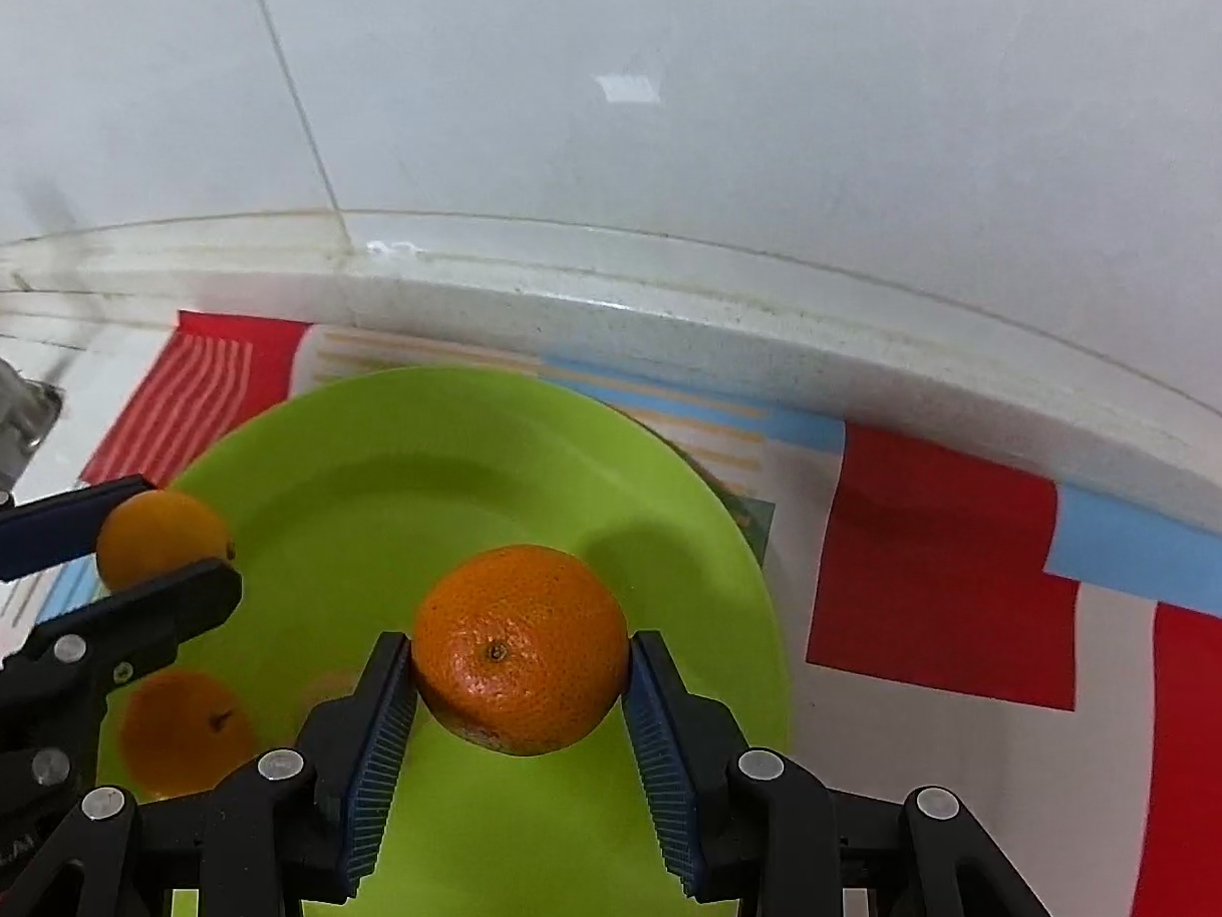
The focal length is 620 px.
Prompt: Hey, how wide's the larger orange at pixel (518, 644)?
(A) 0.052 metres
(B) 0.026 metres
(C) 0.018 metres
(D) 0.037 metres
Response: (D)

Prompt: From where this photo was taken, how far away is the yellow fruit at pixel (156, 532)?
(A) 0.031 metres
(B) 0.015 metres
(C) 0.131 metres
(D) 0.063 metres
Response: (C)

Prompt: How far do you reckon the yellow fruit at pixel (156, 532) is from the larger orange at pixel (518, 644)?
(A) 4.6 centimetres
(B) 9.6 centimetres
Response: (B)

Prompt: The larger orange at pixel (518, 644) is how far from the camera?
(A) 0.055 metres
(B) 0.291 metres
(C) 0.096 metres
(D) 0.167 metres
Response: (C)

